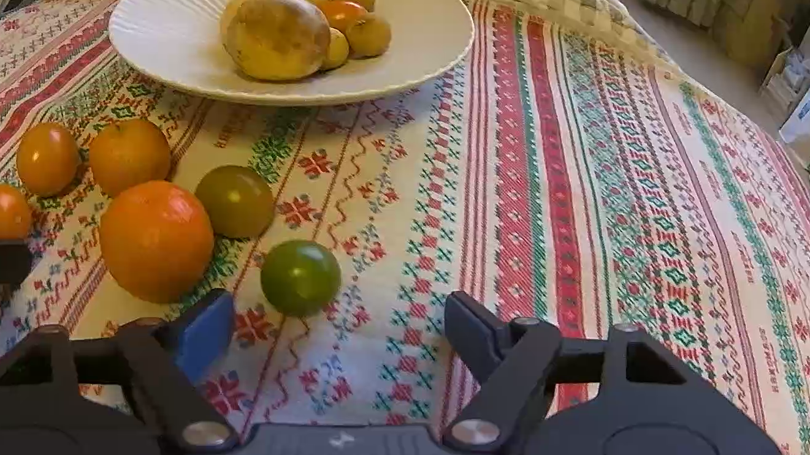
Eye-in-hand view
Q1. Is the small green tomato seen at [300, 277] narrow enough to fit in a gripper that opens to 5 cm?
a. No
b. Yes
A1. b. Yes

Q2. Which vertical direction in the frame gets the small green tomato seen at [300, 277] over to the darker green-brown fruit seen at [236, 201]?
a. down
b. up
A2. b. up

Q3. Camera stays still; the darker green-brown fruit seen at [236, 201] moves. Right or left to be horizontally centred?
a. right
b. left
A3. a. right

